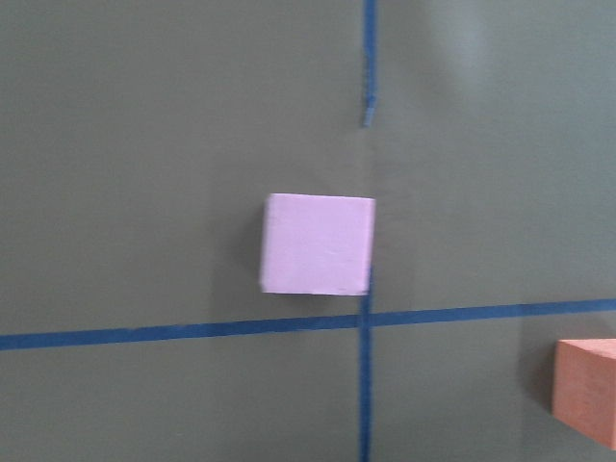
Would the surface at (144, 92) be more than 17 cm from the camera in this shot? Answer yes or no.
yes
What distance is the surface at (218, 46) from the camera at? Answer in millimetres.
321 mm
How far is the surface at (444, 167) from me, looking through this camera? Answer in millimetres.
346 mm
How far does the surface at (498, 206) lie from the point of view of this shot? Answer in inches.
13.9 in
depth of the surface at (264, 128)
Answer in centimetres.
32.5 cm
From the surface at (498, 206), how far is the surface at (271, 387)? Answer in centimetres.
22.3 cm
